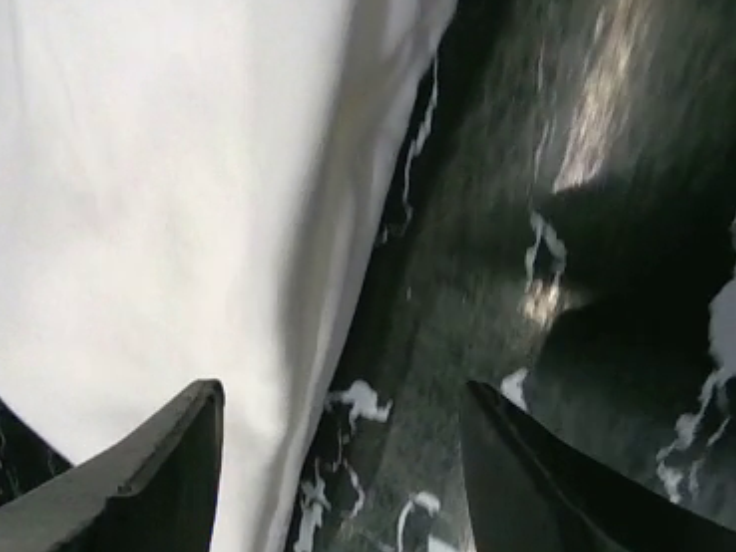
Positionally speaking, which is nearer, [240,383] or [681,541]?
[681,541]

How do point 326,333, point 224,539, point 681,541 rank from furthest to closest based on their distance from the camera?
point 224,539 > point 326,333 > point 681,541

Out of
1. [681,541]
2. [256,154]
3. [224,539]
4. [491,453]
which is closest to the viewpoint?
[681,541]

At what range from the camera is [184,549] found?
0.11 metres

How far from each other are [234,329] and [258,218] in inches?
1.37

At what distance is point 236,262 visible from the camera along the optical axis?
6.48 inches

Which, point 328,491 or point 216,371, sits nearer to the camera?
point 216,371

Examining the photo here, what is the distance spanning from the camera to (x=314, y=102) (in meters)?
0.13

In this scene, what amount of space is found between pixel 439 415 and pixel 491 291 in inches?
1.47

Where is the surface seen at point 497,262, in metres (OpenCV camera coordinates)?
(0.025, -0.003, 0.154)

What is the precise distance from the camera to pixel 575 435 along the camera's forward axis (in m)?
0.16

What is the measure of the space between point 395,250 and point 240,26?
5.9 cm

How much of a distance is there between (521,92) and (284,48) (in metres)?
0.04

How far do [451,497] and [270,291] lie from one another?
69 millimetres

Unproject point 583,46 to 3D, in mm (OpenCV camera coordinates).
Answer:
(35, -37, 128)

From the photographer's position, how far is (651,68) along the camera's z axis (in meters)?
0.12

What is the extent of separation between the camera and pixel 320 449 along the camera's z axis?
0.706 feet

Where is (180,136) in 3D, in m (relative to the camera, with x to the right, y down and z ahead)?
(-0.038, -0.028, 0.159)

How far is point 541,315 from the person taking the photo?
0.15 m

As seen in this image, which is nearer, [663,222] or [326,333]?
[663,222]

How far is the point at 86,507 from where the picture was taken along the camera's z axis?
8.5 centimetres

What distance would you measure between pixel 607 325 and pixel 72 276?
0.465 ft

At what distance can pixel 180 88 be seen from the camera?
0.503 feet
